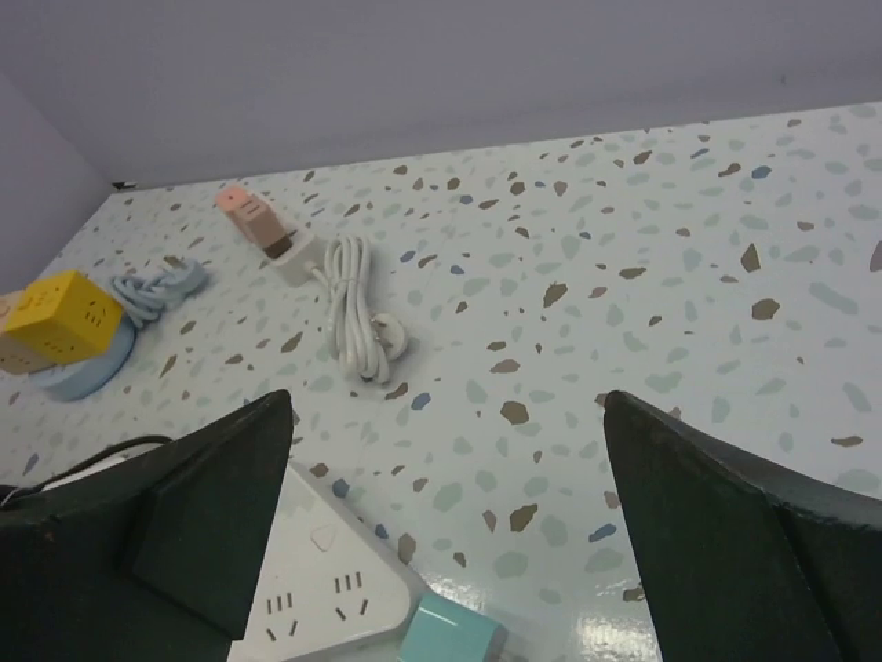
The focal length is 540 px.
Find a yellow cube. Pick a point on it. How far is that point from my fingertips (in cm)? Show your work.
Where the fingertips would meet: pixel (446, 404), depth: about 14.9 cm
Yellow cube: pixel (65, 317), depth: about 47.2 cm
Forward = object depth - fingertip depth = 47.2 - 14.9 = 32.3 cm
Right of the fingertips: about -33.9 cm
Down from the fingertips: about -3.7 cm
Total distance = sqrt(forward^2 + right^2 + down^2) = sqrt(32.3^2 + (-33.9)^2 + (-3.7)^2) = 47.0 cm
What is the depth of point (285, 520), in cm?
31.8
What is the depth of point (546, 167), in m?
0.506
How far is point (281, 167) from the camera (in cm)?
69.9
